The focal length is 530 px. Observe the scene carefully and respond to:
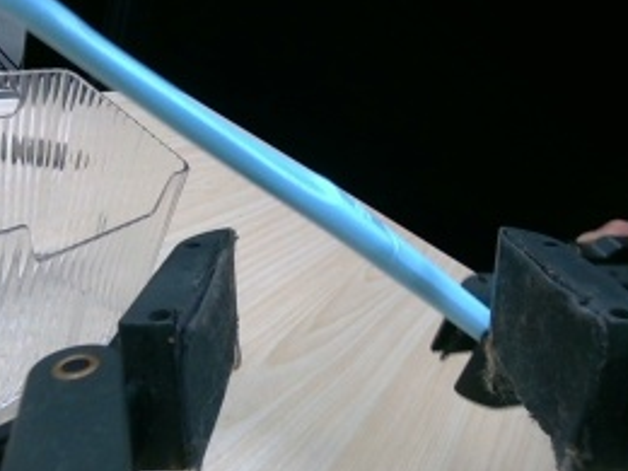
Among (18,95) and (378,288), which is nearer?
(18,95)

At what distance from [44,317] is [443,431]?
0.239 m

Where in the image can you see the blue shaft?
[213, 138]

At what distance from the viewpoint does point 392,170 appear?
94.2 centimetres

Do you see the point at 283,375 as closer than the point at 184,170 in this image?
No

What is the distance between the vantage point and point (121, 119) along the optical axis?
266 millimetres

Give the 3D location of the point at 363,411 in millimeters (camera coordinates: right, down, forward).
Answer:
(30, 106, 317)

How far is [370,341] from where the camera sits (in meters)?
0.376

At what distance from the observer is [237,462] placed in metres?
0.258

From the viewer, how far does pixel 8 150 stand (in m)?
0.264

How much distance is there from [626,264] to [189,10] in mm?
1092

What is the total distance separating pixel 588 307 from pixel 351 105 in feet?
3.002

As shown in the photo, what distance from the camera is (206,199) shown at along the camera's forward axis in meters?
0.449

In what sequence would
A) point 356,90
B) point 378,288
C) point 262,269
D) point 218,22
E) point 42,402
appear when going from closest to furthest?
point 42,402 → point 262,269 → point 378,288 → point 356,90 → point 218,22

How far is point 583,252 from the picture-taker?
0.184 metres

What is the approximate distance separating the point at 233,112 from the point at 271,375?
2.844 feet

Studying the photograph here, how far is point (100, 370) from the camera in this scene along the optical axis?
0.068 metres

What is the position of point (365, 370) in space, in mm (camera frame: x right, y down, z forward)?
(35, 90, 348)
